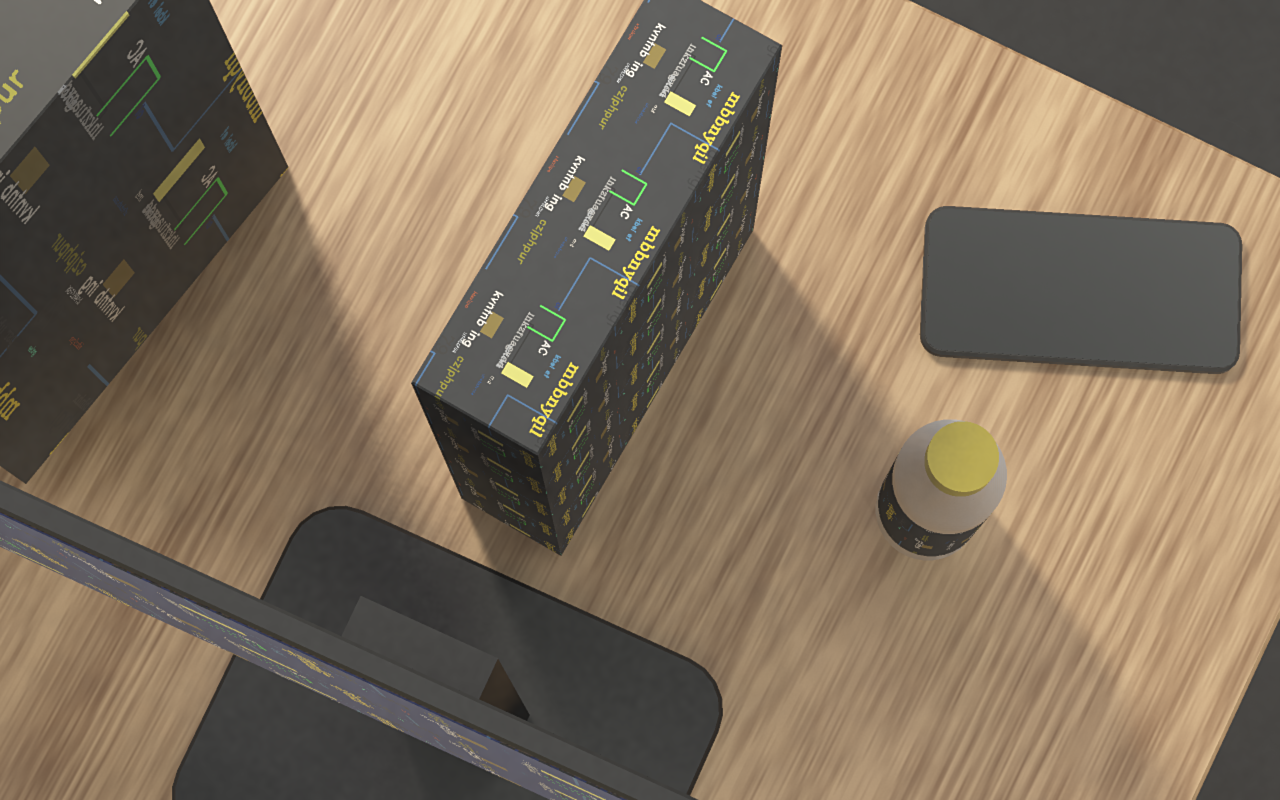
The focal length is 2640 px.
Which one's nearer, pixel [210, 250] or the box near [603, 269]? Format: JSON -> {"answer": "box near [603, 269]"}
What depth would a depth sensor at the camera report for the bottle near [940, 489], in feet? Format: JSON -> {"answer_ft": 3.7}
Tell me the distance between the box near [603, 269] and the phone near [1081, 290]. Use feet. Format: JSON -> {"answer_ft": 1.2}
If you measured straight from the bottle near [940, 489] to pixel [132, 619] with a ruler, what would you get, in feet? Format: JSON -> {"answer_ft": 1.3}
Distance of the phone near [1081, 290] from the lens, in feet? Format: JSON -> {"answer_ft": 4.1}
